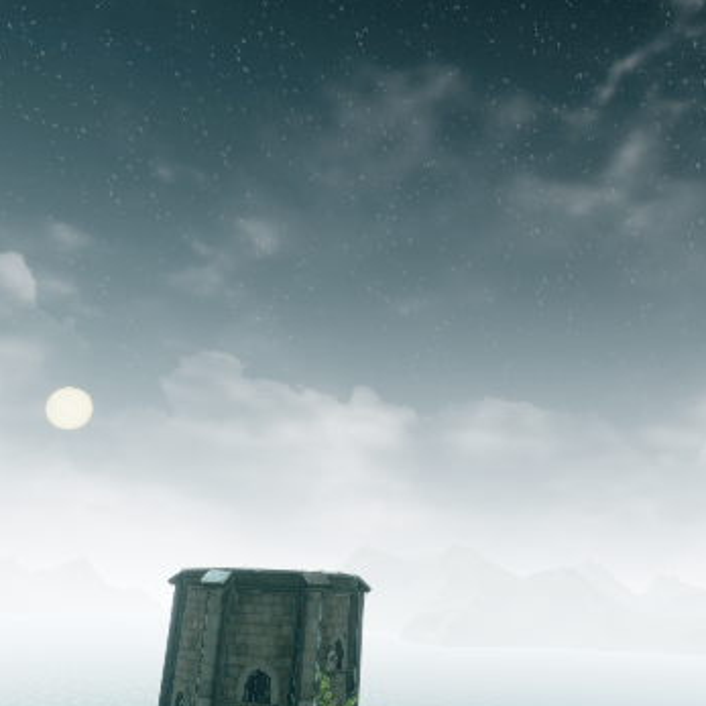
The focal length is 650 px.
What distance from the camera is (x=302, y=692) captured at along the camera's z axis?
69.7 feet

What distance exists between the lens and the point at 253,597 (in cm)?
2237

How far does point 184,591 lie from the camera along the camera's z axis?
2441 cm

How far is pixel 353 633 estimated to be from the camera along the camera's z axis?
956 inches

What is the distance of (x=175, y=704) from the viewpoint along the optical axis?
2252 cm

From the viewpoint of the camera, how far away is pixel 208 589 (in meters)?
22.3
